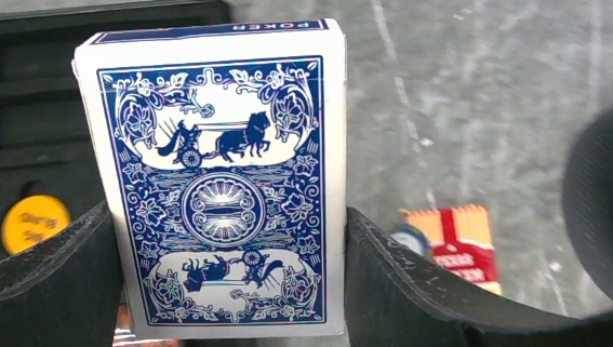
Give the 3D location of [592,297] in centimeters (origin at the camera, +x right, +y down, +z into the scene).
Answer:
(22.8, 9.9, 40.0)

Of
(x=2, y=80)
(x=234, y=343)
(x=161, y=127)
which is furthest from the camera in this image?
(x=2, y=80)

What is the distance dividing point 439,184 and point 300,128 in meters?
0.308

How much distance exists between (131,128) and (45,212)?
0.258 meters

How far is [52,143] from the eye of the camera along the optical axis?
33.7cm

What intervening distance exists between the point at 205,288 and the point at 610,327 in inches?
4.15

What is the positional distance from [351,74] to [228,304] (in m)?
0.309

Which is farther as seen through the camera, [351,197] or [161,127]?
[351,197]

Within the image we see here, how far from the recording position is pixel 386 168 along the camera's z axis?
39.8cm

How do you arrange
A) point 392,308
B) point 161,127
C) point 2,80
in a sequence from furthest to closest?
1. point 2,80
2. point 161,127
3. point 392,308

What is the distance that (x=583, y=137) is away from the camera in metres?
0.418

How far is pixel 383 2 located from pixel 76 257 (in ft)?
1.280

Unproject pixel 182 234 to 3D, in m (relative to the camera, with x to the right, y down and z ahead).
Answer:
(-0.033, 0.016, 0.123)

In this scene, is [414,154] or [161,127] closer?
[161,127]

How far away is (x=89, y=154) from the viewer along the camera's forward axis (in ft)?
1.043

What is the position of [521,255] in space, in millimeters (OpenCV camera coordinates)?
(173, 66, 399)

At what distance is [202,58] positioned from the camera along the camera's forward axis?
0.348 ft

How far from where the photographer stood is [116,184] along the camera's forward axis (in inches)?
4.60

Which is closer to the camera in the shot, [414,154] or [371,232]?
[371,232]

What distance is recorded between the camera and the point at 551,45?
1.429ft

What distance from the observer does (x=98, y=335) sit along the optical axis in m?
0.105

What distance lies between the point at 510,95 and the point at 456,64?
2.11 inches

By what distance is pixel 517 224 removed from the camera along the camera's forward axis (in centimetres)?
40.3
